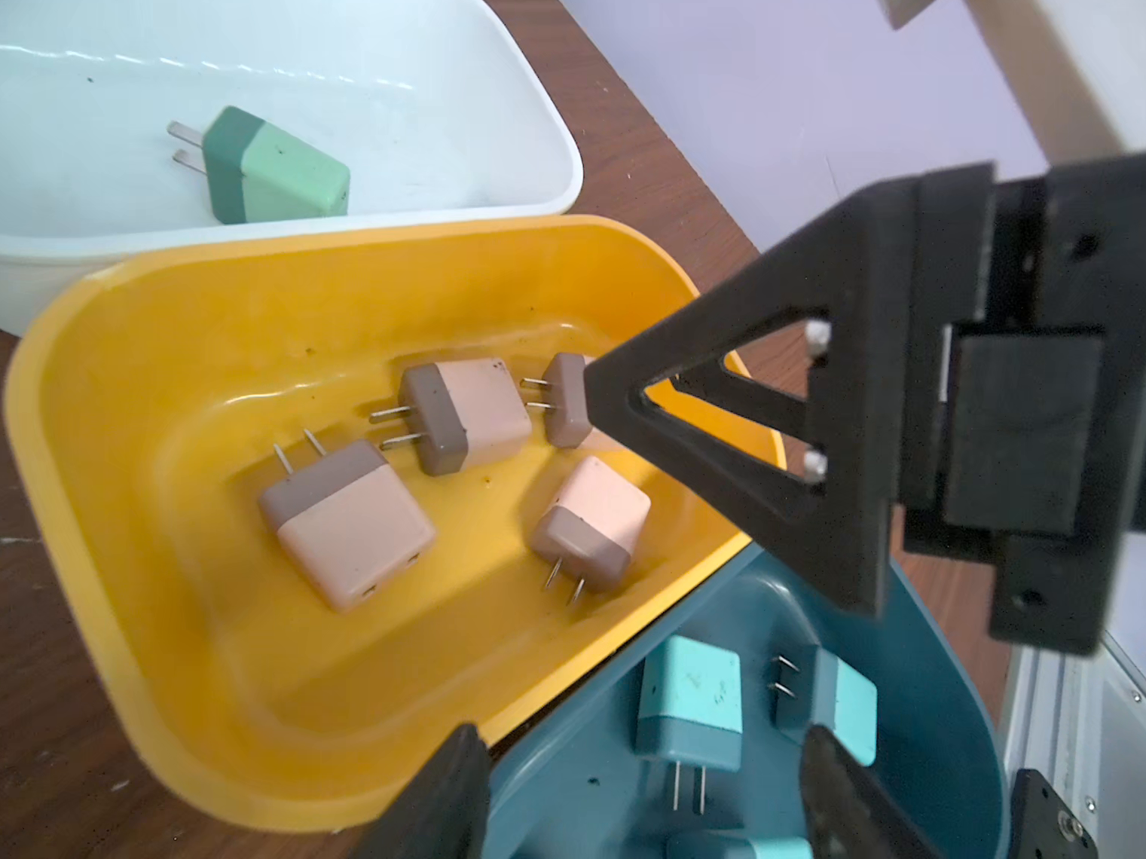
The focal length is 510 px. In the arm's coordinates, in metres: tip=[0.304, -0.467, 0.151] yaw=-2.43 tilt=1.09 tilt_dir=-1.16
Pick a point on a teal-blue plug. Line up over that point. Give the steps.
Teal-blue plug: at (689, 698)
Going straight down, the gripper lands at: (527, 749)
Offset right in the image ≈ 0.079 m
Offset up in the image ≈ 0.020 m
Image right, in the arm's axes = (cos(yaw), sin(yaw)) = (cos(-2.43), sin(-2.43)) = (-0.757, -0.653)
Image up, in the arm's axes = (-sin(yaw), cos(yaw)) = (0.653, -0.757)
Move = offset right × image right + offset up × image up = 0.079 × (-0.757, -0.653) + 0.020 × (0.653, -0.757) = (-0.047, -0.067) m
New position = tip + move = (0.304, -0.467) + (-0.047, -0.067) = (0.257, -0.534) m
Distance to move = √((-0.047)² + (-0.067)²) = 0.082 m
Lined up already (within 0.02 m)? 0.082 ≥ 0.02, so no
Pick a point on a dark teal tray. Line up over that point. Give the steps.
Dark teal tray: at (953, 706)
Going straight down, the gripper lands at: (527, 749)
Offset right in the image ≈ 0.217 m
Offset up in the image ≈ 0.020 m
Image right, in the arm's axes = (cos(yaw), sin(yaw)) = (cos(-2.43), sin(-2.43)) = (-0.757, -0.653)
Image up, in the arm's axes = (-sin(yaw), cos(yaw)) = (0.653, -0.757)
Move = offset right × image right + offset up × image up = 0.217 × (-0.757, -0.653) + 0.020 × (0.653, -0.757) = (-0.151, -0.157) m
New position = tip + move = (0.304, -0.467) + (-0.151, -0.157) = (0.153, -0.624) m
Distance to move = √((-0.151)² + (-0.157)²) = 0.218 m
Lined up already (within 0.02 m)? 0.218 ≥ 0.02, so no
